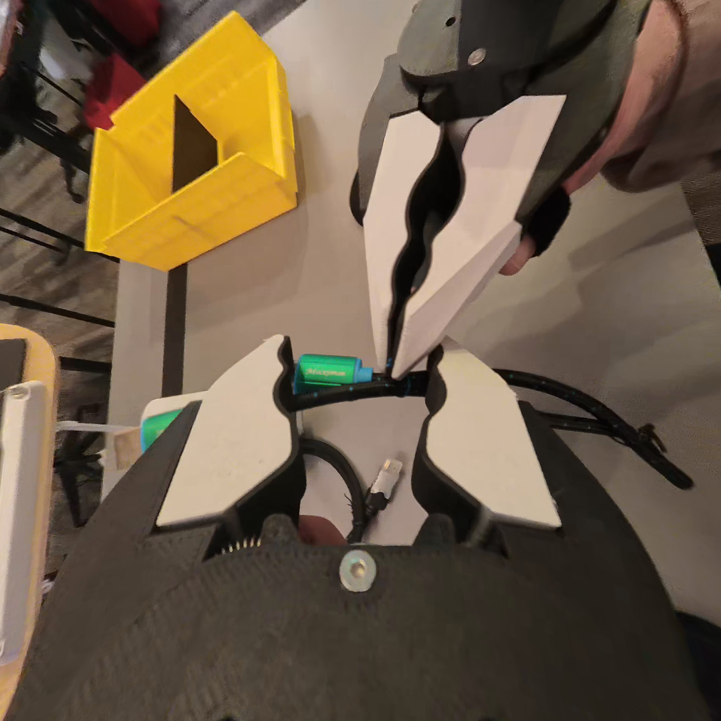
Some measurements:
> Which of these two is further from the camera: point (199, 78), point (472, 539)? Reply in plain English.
That would be point (199, 78).
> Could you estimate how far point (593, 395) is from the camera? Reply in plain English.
Depth: 23.9 centimeters.
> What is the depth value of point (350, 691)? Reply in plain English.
Roughly 3.8 centimeters.
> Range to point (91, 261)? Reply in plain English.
Somewhere near 216.5 centimeters.
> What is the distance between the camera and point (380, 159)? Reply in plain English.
I'd say 12.2 centimeters.
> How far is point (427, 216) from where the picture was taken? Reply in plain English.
Approximately 12.7 centimeters.
